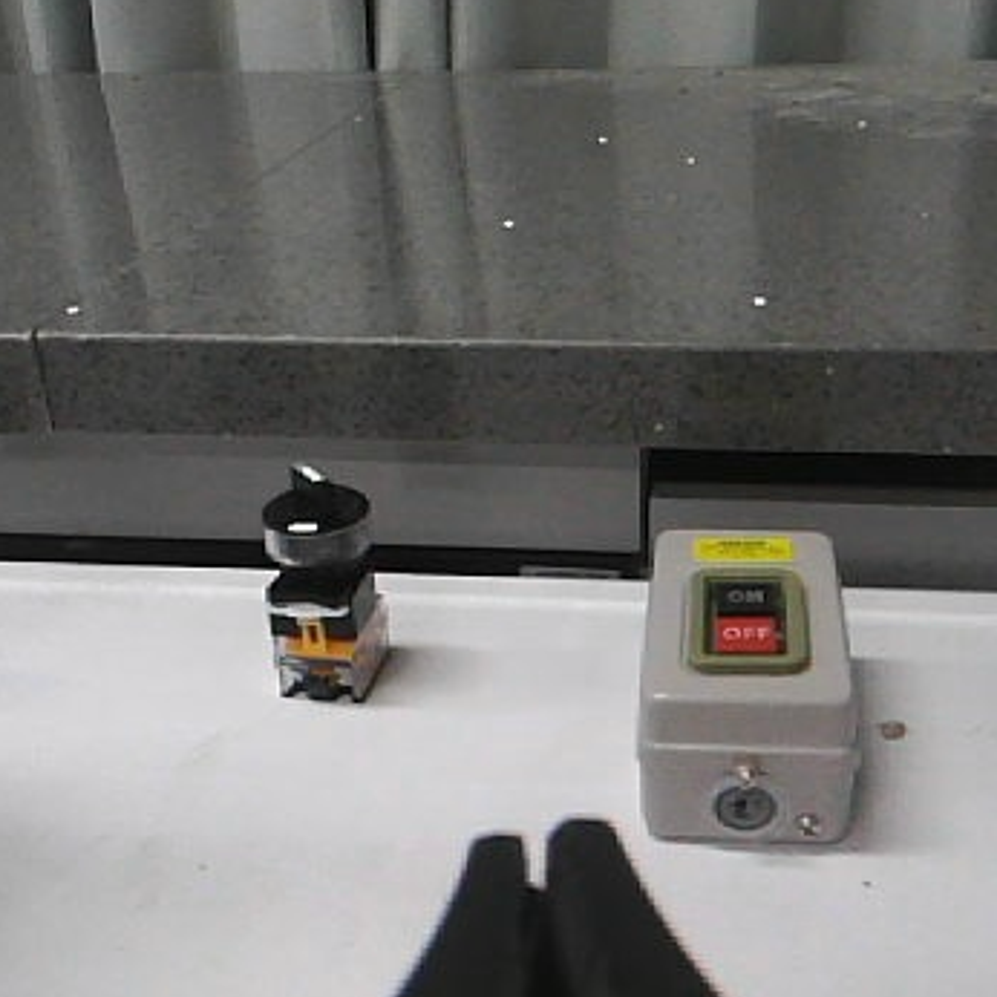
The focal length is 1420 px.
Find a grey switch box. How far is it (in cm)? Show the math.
Location: (747, 733)
Opposite edges: (641, 687), (851, 687)
Span in pixels = 851 − 641 = 210 px
Physical span ≈ 5.6 cm
Distance from the camera = focal length × physical span / span in pixels = 1420 × 5.6 / 210 = 37.9 cm
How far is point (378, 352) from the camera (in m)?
0.50
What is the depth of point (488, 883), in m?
0.10
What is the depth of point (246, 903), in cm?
38.7
